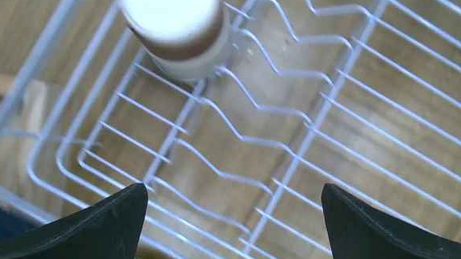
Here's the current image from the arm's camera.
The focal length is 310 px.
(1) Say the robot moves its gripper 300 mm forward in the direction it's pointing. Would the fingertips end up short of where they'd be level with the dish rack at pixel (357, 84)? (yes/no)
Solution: no
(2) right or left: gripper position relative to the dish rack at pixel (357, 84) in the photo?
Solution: left
